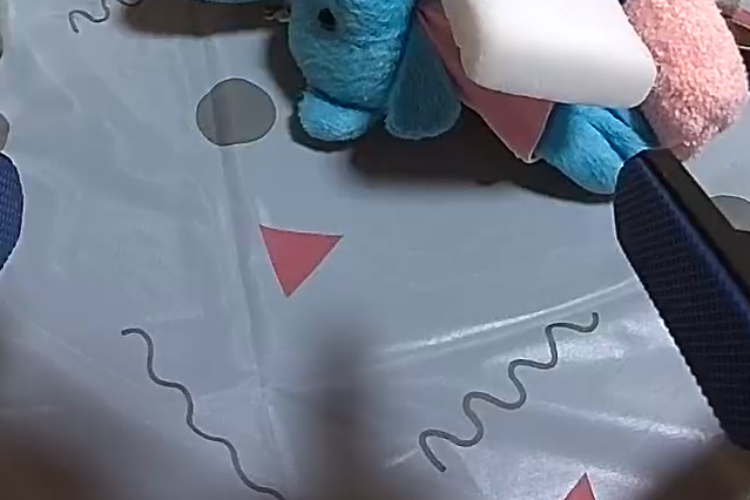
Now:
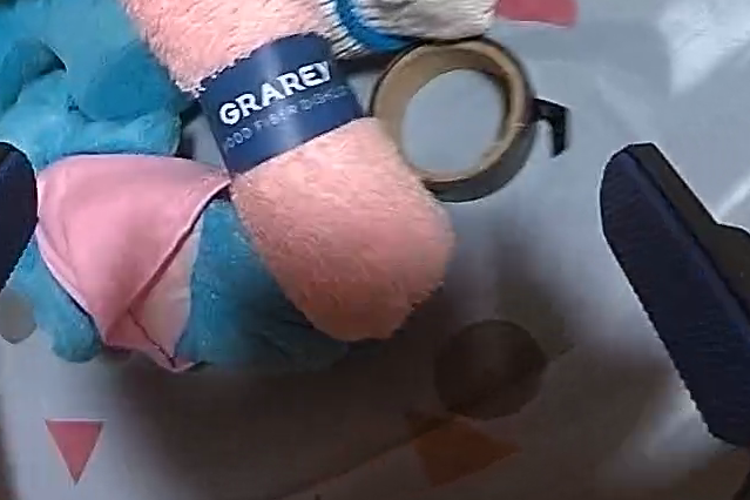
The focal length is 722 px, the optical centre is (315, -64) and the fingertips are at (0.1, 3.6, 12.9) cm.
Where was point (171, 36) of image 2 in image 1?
out of view
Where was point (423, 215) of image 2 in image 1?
[740, 61]
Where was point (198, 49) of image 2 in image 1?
out of view
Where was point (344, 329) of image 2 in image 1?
[683, 118]
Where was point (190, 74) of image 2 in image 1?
out of view
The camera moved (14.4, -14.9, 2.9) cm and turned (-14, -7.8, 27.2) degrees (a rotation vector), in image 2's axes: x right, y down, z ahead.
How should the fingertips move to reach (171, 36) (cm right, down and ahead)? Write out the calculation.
Same point in image 1: out of view, so can't triangulate
Depth ≈ 18.7 cm
Right of the camera = (x − centre x) × depth / focal length = (171 − 315) × 18.7 / 722 = -3.7 cm
Down from the camera = (y − centre y) × depth / focal length = (36 − (-64)) × 18.7 / 722 = 2.6 cm
From the fingertips = (right, down, depth) − fingertips = (-3.7, 2.6, 18.7) − (0.1, 3.6, 12.9) = (-3.8, -1.0, 5.8) cm
Would the fingertips close on that exact spot? no
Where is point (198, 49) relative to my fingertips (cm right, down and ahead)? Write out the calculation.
Same point in image 1: out of view, so can't triangulate
Depth ≈ 18.1 cm
Right of the camera = (x − centre x) × depth / focal length = (198 − 315) × 18.1 / 722 = -2.9 cm
Down from the camera = (y − centre y) × depth / focal length = (49 − (-64)) × 18.1 / 722 = 2.8 cm
From the fingertips = (right, down, depth) − fingertips = (-2.9, 2.8, 18.1) − (0.1, 3.6, 12.9) = (-3.0, -0.8, 5.2) cm
Would the fingertips close on that exact spot? no
